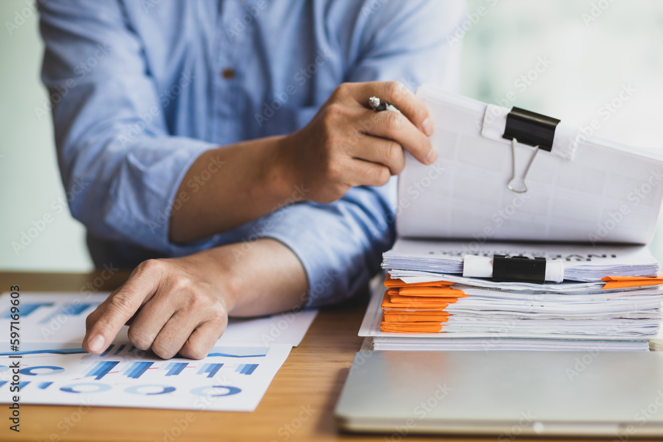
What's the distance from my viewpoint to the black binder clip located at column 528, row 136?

Looks like 65 cm.

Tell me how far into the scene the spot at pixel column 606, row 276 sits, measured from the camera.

Depth: 62 cm.

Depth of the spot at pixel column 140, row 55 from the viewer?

Roughly 94 cm from the viewpoint.

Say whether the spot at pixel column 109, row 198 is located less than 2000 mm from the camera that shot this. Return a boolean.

True

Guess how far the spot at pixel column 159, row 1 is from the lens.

Somewhere near 93 cm.

